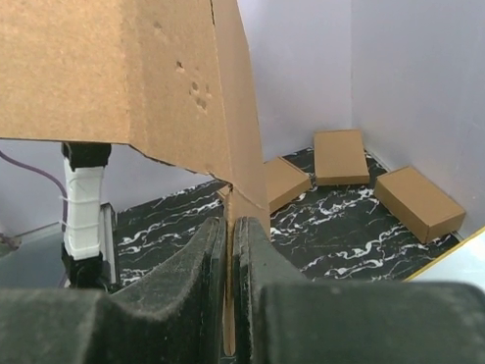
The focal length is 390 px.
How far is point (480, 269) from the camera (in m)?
0.625
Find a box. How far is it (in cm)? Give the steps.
Pixel: (429, 213)
Edges: (388, 172), (449, 232)
Span in the image = sqrt((449 - 388)^2 + (232 - 172)^2) = 86 px
Physical span ≈ 18.8 cm
Distance from the camera = focal length * physical span / span in the image = 390 * 18.8 / 86 = 85.3 cm
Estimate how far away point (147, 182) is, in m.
1.060
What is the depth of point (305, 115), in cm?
109.2
